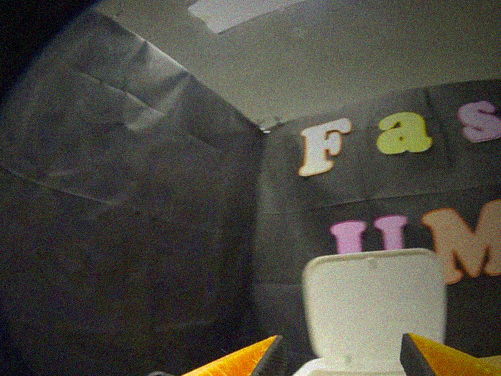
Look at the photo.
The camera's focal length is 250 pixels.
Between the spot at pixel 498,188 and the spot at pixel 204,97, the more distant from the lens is the spot at pixel 204,97.
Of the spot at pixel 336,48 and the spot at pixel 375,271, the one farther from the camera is the spot at pixel 336,48.
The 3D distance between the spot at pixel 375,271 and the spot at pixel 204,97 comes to 100cm.
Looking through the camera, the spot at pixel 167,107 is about 81cm away.
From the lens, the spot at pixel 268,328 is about 96cm away.
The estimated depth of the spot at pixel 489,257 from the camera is 45cm.
